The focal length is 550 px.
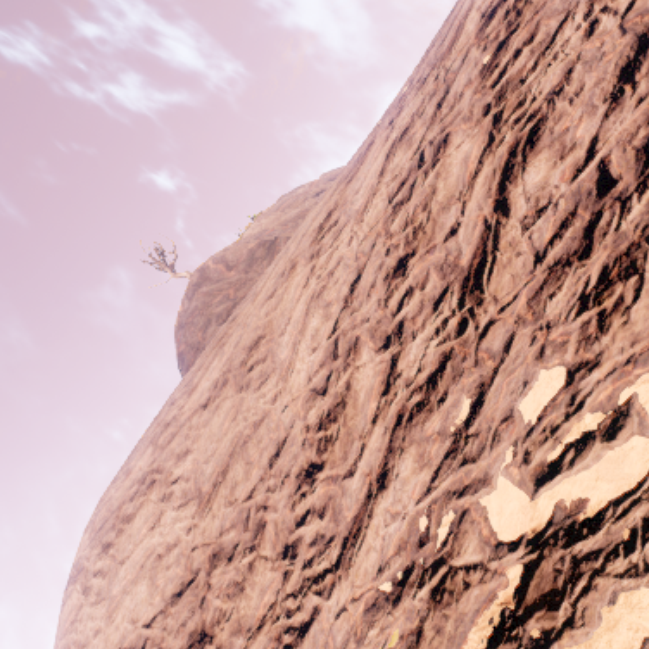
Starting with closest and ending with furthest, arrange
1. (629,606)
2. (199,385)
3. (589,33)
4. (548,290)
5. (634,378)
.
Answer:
1. (629,606)
2. (634,378)
3. (548,290)
4. (589,33)
5. (199,385)

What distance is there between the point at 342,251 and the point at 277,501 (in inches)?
165

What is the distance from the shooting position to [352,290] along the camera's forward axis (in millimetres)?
8401

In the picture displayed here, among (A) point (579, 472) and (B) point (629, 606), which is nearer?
(B) point (629, 606)

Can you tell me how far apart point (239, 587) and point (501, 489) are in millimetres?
5614

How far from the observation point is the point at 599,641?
209cm

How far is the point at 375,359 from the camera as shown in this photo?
6981 millimetres

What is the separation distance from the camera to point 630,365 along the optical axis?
287 cm

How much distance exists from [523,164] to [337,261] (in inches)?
181

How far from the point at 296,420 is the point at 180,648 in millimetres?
3762

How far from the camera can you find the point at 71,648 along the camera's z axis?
38.9 feet

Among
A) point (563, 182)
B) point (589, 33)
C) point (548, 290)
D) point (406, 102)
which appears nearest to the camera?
point (548, 290)

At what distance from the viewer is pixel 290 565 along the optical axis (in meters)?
6.97

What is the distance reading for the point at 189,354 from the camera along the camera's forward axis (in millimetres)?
26190

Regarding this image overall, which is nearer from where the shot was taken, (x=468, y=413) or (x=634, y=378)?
(x=634, y=378)

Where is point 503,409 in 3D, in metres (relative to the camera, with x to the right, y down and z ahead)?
(1.35, 0.63, 4.02)

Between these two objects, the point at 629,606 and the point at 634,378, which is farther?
the point at 634,378

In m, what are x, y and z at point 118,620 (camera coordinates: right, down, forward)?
(-3.80, 5.53, 10.78)

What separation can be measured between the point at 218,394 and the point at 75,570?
20.5 ft

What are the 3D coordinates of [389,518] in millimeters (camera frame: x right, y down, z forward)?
(629, 1820, 5175)

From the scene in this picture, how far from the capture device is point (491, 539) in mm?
3399

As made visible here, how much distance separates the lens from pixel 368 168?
10.2 m

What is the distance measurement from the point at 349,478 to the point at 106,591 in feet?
26.5
